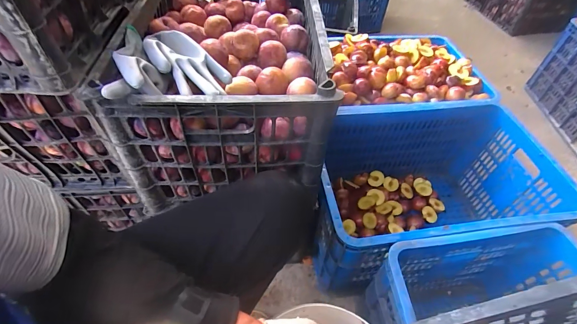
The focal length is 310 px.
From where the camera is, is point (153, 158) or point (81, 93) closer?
point (81, 93)

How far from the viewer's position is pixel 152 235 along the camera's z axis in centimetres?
38.8

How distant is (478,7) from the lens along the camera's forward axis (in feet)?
5.983

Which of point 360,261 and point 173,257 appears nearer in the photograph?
point 173,257

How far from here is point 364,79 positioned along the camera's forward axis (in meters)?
0.831

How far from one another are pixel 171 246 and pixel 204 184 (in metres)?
0.177

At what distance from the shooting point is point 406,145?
35.22 inches

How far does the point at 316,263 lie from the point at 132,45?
0.651 metres

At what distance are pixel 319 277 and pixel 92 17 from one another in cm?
71.6

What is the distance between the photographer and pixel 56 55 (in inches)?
14.54

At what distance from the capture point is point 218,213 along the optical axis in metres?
0.431

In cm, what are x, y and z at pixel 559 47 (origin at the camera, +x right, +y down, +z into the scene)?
(105.4, -44.4, 121.2)

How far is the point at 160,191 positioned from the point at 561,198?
0.834m

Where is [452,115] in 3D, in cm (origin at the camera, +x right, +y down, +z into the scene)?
(43.7, -12.3, 82.7)

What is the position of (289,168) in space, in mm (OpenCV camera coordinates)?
(1, 12, 533)

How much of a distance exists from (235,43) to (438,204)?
744mm

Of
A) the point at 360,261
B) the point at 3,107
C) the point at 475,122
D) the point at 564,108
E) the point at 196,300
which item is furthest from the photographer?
the point at 564,108

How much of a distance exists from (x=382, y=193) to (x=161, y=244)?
687 mm

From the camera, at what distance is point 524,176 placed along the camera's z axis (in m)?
0.760

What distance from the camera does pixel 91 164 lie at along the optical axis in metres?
0.597

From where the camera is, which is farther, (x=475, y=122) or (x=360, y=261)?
(x=475, y=122)

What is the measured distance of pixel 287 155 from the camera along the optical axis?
50.8 centimetres

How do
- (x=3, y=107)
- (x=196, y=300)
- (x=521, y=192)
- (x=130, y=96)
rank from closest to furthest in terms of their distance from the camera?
(x=196, y=300), (x=130, y=96), (x=3, y=107), (x=521, y=192)
